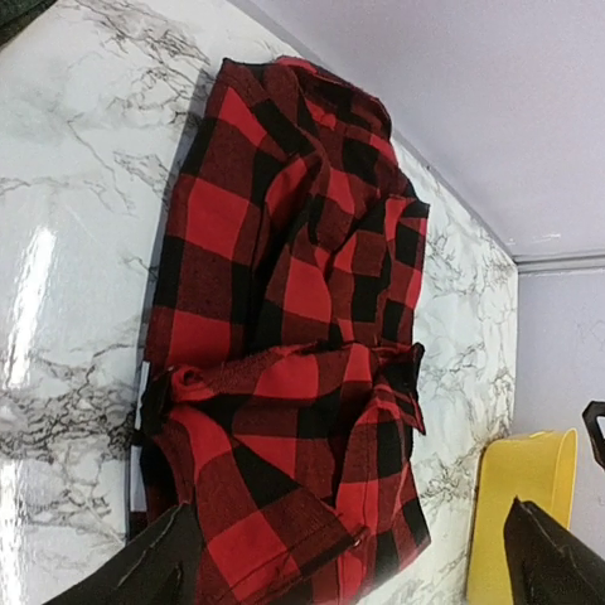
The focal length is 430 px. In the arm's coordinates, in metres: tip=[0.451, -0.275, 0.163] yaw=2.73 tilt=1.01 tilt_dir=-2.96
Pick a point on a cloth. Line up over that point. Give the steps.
Cloth: pixel (282, 410)
Where the gripper would land: (109, 430)
Offset right in the image ≈ 0.091 m
Offset up in the image ≈ 0.006 m
Image right, in the arm's axes = (cos(yaw), sin(yaw)) = (cos(2.73), sin(2.73)) = (-0.916, 0.400)
Image up, in the arm's axes = (-sin(yaw), cos(yaw)) = (-0.400, -0.916)
Move = offset right · image right + offset up · image up = 0.091 · (-0.916, 0.400) + 0.006 · (-0.400, -0.916) = (-0.086, 0.031) m
Target = tip + move = (0.451, -0.275) + (-0.086, 0.031) = (0.365, -0.244) m
Length of the move = √((-0.086)² + 0.031²) = 0.091 m
Lined up to begin with (within 0.02 m)? 0.091 ≥ 0.02, so no
